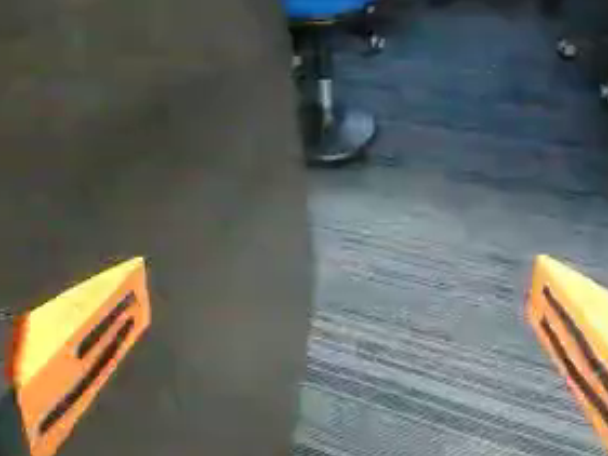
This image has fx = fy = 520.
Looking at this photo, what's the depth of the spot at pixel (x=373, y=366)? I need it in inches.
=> Approximately 45.2 inches.
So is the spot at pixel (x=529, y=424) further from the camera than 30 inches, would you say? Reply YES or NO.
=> YES.
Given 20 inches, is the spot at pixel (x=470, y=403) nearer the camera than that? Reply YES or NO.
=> NO.
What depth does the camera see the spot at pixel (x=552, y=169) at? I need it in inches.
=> Roughly 59.8 inches from the viewpoint.
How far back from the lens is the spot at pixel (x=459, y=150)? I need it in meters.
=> Roughly 1.625 meters.
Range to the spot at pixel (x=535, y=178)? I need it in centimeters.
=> 149.9 centimeters.
